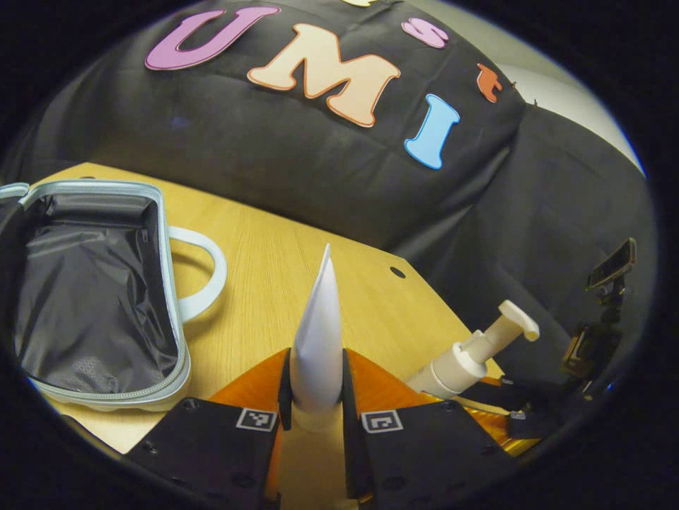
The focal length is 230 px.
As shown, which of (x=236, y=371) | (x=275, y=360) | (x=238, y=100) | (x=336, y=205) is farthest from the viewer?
(x=336, y=205)

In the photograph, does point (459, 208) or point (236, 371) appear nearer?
point (236, 371)

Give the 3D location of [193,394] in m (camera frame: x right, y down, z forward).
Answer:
(-0.119, 0.133, 0.125)

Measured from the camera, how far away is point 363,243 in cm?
71.7

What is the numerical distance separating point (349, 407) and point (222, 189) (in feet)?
1.812

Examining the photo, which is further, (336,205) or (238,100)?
(336,205)

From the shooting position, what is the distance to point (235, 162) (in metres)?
0.442

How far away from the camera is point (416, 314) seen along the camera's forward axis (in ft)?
1.561

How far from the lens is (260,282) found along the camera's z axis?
0.319 metres

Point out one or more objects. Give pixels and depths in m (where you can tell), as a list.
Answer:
- white tube (318,340): 0.098 m
- counter (265,282): 0.324 m
- open suitcase (95,304)

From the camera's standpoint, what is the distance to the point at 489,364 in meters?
0.390

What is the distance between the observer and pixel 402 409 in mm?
67

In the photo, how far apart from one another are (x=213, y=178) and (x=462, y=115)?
2.603 feet

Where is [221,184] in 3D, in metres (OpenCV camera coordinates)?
(-0.278, -0.193, 0.464)

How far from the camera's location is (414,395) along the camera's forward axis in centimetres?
8.2

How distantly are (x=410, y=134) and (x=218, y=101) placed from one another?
50.6 centimetres

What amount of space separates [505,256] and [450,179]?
0.367 meters

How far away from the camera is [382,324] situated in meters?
0.378
